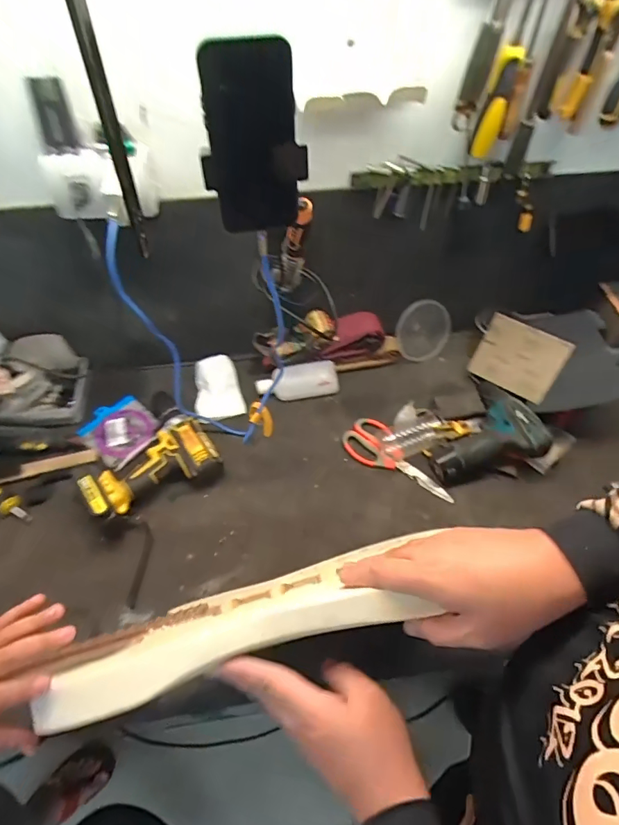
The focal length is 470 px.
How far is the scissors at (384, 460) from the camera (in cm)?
79.2
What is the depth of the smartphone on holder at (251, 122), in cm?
40.6
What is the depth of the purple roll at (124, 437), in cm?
82.6
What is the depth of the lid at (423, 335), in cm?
91.3
